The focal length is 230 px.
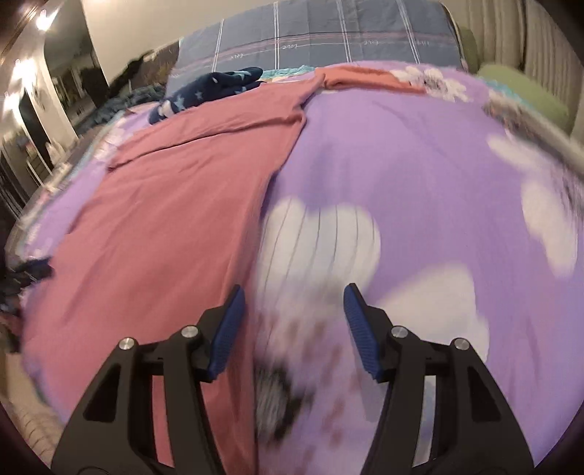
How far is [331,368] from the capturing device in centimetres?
9.6

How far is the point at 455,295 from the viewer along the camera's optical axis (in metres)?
0.101

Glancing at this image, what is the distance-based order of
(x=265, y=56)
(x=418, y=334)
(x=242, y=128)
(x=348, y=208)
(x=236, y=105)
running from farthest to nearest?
(x=265, y=56)
(x=236, y=105)
(x=242, y=128)
(x=348, y=208)
(x=418, y=334)

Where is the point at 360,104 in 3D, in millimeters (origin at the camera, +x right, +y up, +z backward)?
(90, 171, -256)

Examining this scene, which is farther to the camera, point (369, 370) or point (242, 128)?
point (242, 128)

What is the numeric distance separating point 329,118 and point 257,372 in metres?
0.256

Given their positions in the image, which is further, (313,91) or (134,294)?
(313,91)

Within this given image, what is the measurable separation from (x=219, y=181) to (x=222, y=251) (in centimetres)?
8.5

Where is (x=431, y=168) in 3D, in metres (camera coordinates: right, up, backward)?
(0.113, 0.053, -0.153)

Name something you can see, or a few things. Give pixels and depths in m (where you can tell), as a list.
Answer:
- bedspread (438, 164): 0.153 m
- folded orange garment (365, 79)

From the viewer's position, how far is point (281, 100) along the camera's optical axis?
304 millimetres

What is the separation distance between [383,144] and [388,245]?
0.342 feet

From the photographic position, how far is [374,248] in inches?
5.18

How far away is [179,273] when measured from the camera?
14.3cm

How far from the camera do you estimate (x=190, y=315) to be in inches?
4.68

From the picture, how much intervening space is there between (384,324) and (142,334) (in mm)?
145

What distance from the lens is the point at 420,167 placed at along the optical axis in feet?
0.512

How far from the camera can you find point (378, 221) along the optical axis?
14.1 centimetres
